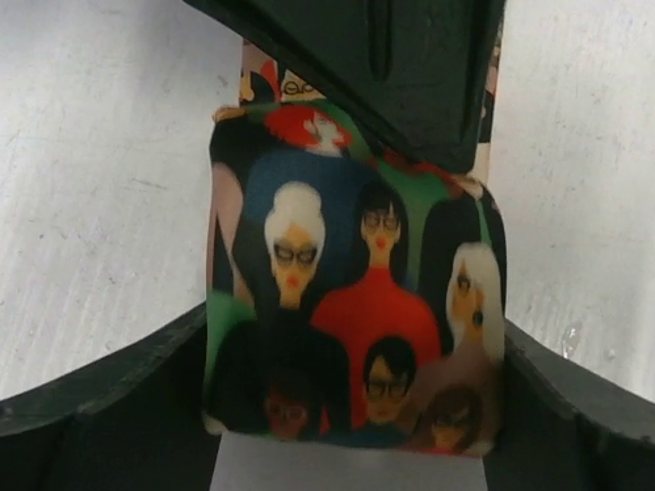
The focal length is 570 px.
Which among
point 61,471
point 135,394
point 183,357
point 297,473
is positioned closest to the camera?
point 61,471

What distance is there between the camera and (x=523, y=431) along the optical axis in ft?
0.303

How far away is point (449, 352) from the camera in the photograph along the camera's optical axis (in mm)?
102

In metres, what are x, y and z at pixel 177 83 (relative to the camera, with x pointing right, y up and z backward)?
(-0.042, 0.046, -0.166)

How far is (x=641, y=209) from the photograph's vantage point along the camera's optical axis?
15.2 centimetres

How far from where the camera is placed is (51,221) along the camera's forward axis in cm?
16.3

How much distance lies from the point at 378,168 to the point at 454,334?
0.109 feet

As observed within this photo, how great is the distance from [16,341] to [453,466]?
0.122m

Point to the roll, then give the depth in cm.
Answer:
[355, 306], 10.0 cm

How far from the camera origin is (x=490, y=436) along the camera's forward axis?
106mm

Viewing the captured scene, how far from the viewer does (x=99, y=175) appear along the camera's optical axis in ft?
0.537

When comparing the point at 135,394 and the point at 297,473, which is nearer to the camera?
the point at 135,394

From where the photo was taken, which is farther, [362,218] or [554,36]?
[554,36]

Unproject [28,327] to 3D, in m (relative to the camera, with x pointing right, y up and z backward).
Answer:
(-0.081, -0.022, -0.159)

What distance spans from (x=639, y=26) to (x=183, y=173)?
139 mm

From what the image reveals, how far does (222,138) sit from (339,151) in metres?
0.021

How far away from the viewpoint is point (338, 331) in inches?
3.92

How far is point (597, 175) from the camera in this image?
15.4 centimetres
